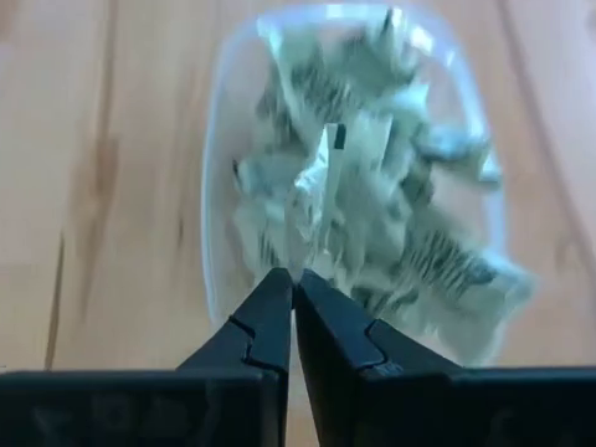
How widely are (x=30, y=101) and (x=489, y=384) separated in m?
0.238

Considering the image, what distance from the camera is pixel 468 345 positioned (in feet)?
0.456

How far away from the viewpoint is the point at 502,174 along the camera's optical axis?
0.193 meters

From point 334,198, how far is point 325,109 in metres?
0.030

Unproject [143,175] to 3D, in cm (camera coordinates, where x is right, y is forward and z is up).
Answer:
(-7.4, 18.7, 2.3)

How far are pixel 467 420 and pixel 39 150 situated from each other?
8.52 inches

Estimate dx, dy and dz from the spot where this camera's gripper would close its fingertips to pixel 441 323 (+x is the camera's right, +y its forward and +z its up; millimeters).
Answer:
(47, 29, -15)

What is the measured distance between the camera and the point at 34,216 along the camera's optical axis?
0.588 feet

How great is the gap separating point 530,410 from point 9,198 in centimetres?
21.7

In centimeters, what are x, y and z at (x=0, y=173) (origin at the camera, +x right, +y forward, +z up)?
(-14.7, 18.5, 2.5)

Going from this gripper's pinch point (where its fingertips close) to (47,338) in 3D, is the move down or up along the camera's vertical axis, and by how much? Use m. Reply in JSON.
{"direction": "down", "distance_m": 0.031}

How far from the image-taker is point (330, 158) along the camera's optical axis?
13.0 centimetres

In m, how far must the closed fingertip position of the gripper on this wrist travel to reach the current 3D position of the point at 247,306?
0.031

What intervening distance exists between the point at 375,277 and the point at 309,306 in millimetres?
59

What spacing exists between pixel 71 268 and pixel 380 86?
150mm

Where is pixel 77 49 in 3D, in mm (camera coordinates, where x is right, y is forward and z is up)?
(-120, 208, 95)

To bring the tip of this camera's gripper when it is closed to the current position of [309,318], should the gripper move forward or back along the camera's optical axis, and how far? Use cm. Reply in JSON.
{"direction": "back", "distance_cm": 2.2}

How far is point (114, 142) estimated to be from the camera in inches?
7.57

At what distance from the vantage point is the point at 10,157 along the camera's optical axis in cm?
18.8

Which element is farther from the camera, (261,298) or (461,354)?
(461,354)

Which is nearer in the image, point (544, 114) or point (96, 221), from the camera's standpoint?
point (96, 221)

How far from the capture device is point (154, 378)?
3.3cm

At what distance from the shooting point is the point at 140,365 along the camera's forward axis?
16.2 centimetres

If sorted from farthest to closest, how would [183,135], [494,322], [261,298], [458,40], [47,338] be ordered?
1. [458,40]
2. [183,135]
3. [47,338]
4. [494,322]
5. [261,298]

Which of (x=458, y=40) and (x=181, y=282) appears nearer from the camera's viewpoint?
(x=181, y=282)

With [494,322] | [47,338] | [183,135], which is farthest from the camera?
[183,135]

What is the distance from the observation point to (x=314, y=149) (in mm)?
132
